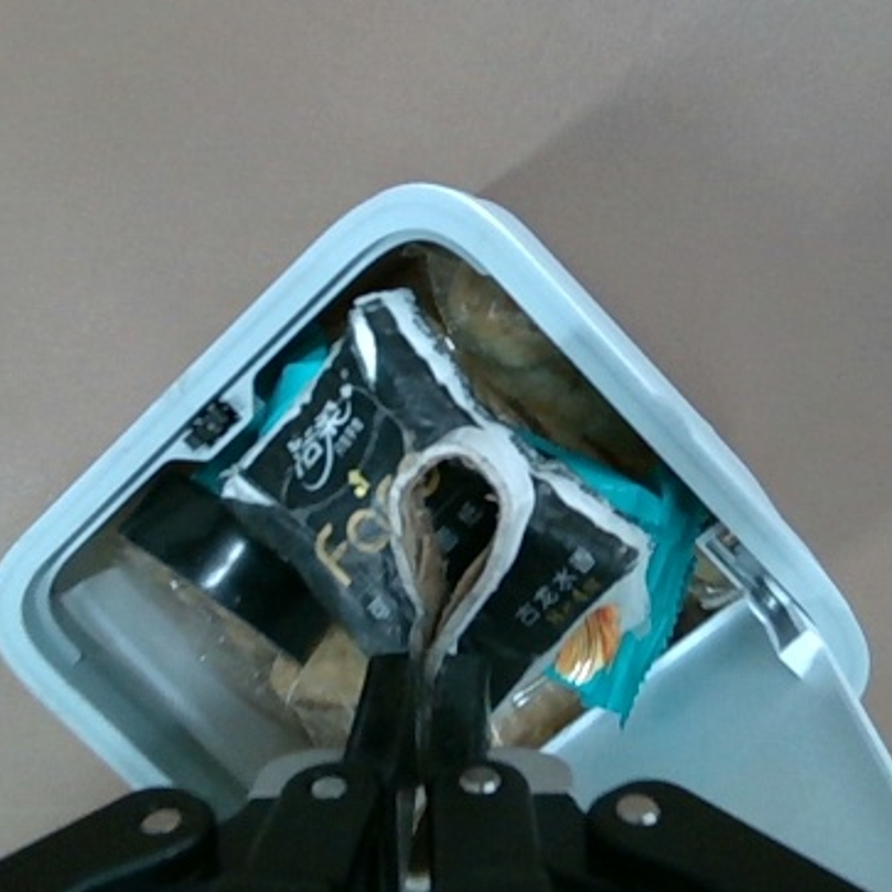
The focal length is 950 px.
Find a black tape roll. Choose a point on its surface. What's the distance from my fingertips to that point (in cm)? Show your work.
Where the fingertips would meet: pixel (427, 706), depth ≈ 16.4 cm
Black tape roll: pixel (180, 522), depth ≈ 21.1 cm
Forward = object depth - fingertip depth = 21.1 - 16.4 = 4.7 cm
Right of the fingertips ≈ -5.8 cm
Down from the fingertips ≈ -2.4 cm
Distance = sqrt(forward^2 + right^2 + down^2) = sqrt(4.7^2 + (-5.8)^2 + (-2.4)^2) = 7.8 cm
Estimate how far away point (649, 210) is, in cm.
30.1
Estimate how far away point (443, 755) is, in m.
0.126
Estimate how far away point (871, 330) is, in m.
0.300
